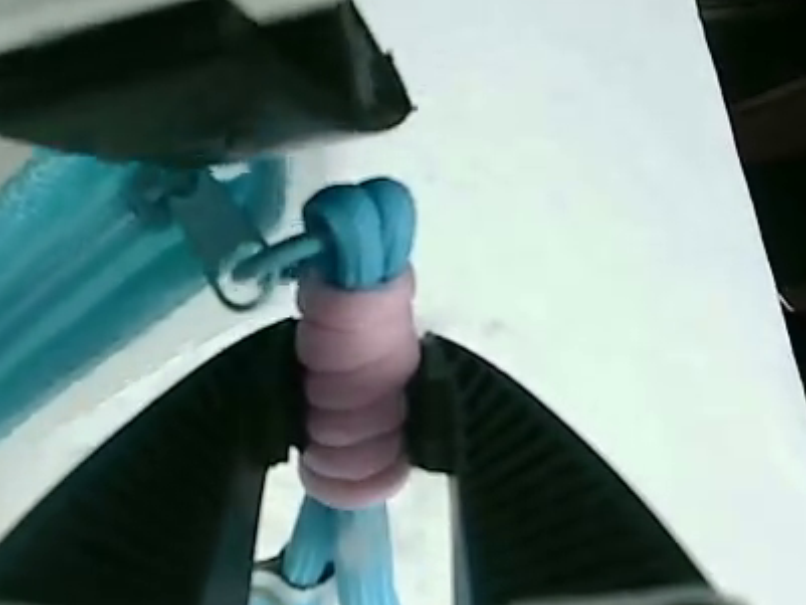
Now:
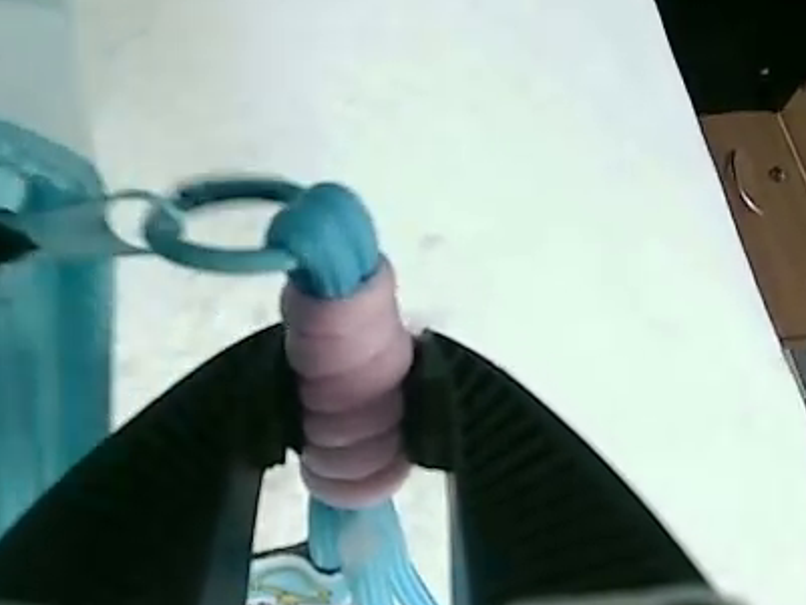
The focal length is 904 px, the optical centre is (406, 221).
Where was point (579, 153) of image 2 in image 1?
[638, 240]
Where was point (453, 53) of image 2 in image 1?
[523, 131]
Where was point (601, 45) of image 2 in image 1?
[667, 135]
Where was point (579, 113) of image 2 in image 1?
[641, 200]
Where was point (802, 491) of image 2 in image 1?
out of view
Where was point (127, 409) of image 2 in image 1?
hidden
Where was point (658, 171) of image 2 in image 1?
[713, 265]
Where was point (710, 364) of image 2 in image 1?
[752, 465]
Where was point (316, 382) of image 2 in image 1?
moved
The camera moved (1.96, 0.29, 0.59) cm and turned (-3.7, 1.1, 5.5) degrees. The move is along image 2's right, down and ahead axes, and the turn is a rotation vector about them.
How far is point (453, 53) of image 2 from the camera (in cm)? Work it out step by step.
Match in image 1: (523, 131)
Lens distortion: small
Corrected for the turn = (523, 131) rotated by (3.7, -1.1, -5.5) degrees = (494, 62)
Disparity in x = 494 − 453 = 41 px
Pixels from centre = 494 − 406 = 88 px
Depth = (focal length × move right − pixels from centre × move ahead) / disparity = (904 × 1.96 − 88 × 0.59) / 41 = (1771.84 − 51.92) / 41 = 1719.92 / 41 = 41.9 cm
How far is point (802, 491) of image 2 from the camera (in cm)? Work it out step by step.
Match in image 1: out of view, so can't triangulate
Estimated depth ≈ 46.5 cm
